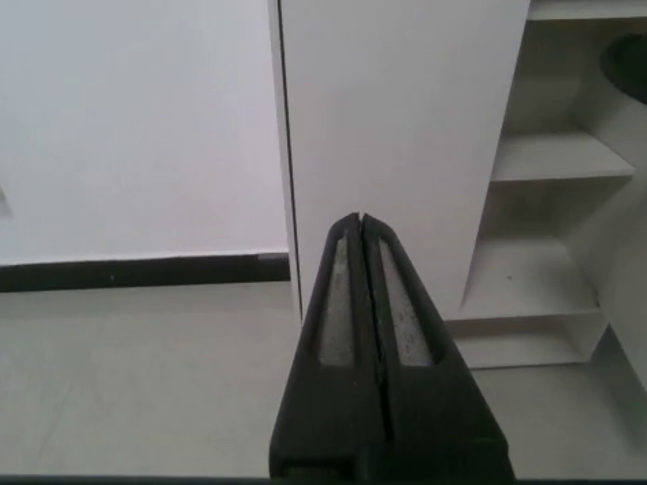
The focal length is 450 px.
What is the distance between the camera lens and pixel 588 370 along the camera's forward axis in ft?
2.306

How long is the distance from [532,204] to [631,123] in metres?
0.244

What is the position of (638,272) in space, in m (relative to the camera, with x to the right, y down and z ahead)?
(0.405, 0.039, 0.566)

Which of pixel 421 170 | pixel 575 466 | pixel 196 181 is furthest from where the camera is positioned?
pixel 196 181

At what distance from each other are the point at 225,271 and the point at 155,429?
11.49 inches

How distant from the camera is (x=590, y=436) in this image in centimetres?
62.0

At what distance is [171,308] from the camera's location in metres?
0.788

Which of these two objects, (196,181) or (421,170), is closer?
(421,170)

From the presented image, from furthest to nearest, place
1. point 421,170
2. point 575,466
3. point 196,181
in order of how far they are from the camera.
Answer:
1. point 196,181
2. point 575,466
3. point 421,170

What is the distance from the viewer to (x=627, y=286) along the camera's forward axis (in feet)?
1.915

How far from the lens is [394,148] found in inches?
18.28

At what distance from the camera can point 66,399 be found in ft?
2.167

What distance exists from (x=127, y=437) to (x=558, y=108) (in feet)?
2.677

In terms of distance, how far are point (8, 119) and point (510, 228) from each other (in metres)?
0.818

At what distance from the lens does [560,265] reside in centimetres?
69.6

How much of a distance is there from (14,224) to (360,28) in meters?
0.683

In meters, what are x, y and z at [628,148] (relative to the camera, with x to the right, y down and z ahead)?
(0.398, -0.123, 0.575)

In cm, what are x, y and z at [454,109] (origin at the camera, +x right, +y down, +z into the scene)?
(13.1, -13.3, 44.6)

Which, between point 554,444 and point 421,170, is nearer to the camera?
point 421,170

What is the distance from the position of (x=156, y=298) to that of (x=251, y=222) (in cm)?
22.6

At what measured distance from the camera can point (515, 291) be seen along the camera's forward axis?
0.662 metres

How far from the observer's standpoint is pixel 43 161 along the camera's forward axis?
69.7 centimetres
